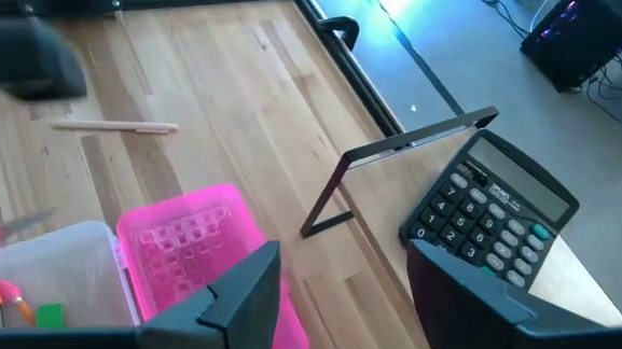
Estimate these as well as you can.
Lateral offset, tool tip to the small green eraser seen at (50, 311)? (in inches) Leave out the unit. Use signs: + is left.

10.2

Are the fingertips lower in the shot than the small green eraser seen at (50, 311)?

no

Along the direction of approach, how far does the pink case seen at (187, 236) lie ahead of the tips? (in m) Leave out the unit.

0.264

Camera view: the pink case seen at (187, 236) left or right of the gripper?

left

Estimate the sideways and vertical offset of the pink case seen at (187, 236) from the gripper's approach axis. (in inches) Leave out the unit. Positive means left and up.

[6.3, -5.1]

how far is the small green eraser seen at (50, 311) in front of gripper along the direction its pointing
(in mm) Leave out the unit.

169

